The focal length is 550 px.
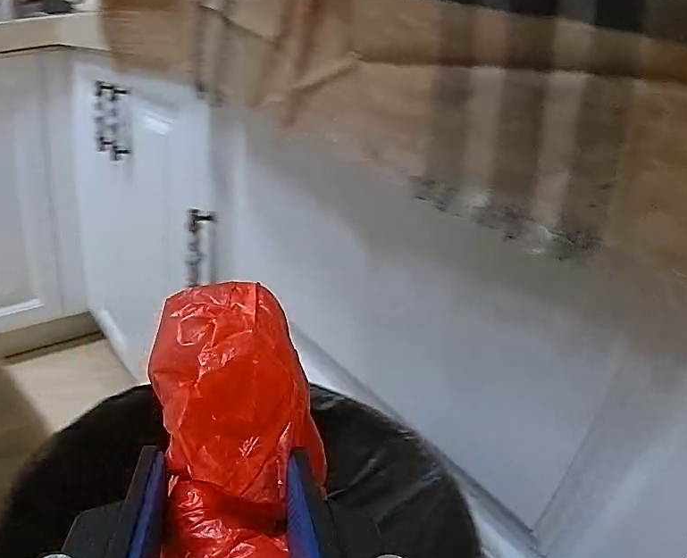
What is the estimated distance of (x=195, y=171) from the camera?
0.61 metres

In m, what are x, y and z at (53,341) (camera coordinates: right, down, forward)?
(-0.694, 0.145, 1.187)

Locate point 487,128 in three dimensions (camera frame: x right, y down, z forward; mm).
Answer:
(72, -73, 255)

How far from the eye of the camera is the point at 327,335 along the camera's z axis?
1.584 feet

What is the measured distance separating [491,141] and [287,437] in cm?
19.5

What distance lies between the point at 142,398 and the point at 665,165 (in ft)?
1.11

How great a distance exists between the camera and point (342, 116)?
0.32 metres

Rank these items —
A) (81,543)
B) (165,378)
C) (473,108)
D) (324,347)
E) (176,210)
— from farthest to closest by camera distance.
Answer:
(176,210) > (324,347) > (473,108) > (165,378) > (81,543)

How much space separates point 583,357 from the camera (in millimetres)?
293

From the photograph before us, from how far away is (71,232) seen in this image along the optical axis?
1.11m

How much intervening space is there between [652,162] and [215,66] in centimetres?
33.6

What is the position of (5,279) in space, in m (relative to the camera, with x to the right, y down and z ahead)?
(-0.733, -0.012, 1.045)

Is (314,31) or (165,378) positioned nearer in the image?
(165,378)

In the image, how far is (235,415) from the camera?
0.358 feet

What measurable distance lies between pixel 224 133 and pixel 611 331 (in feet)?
1.36

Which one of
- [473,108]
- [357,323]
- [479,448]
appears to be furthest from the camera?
[357,323]

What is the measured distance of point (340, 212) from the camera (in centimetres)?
43.7

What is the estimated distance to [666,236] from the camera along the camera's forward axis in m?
0.21

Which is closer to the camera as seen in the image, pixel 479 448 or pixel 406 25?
pixel 406 25

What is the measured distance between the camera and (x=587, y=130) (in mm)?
221

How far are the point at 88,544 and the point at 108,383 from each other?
1142mm

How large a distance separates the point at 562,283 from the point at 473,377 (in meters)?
0.10

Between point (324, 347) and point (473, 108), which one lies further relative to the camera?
point (324, 347)
